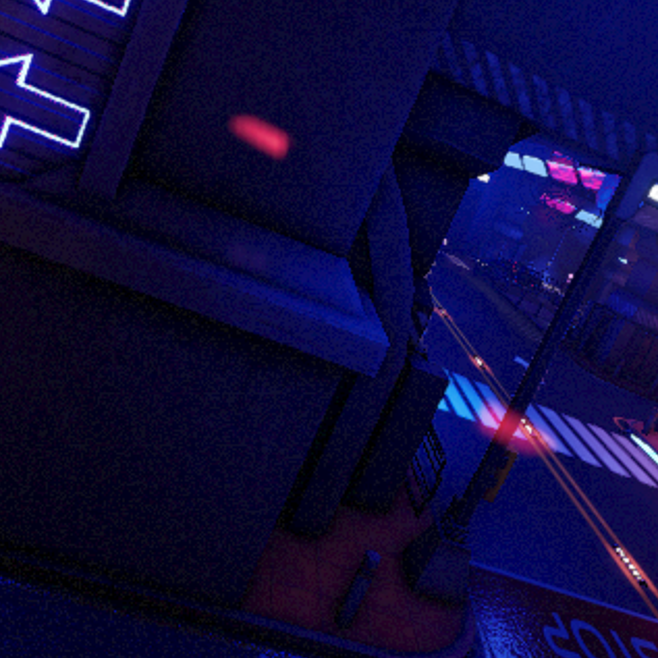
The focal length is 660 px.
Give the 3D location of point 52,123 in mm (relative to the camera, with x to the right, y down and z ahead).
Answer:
(-2869, -2181, 6949)

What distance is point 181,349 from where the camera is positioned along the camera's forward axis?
294 inches

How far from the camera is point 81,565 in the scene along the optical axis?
8.29 m

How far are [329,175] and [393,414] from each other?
208 inches

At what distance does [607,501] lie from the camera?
17.5m

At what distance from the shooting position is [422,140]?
10557 millimetres

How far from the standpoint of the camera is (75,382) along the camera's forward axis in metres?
7.53

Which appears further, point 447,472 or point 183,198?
point 447,472

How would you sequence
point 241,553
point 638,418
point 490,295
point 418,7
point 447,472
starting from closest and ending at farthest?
point 418,7 → point 241,553 → point 447,472 → point 638,418 → point 490,295

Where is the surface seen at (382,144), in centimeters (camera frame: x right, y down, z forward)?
(62, -210, 727)

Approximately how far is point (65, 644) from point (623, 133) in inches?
400

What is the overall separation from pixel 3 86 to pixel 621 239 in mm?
62907

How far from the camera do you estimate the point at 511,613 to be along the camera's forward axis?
442 inches

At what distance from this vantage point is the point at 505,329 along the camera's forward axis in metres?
34.0

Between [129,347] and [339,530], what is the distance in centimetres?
528

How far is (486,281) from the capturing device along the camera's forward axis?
157 feet

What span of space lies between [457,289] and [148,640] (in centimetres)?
3345

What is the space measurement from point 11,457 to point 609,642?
32.5ft

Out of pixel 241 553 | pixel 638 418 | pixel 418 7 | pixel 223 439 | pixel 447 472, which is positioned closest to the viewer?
pixel 418 7

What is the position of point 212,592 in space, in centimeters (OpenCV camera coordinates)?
(-137, 313, 854)

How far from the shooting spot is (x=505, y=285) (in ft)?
161

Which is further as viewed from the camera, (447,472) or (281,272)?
(447,472)

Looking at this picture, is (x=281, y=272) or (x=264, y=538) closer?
(x=281, y=272)
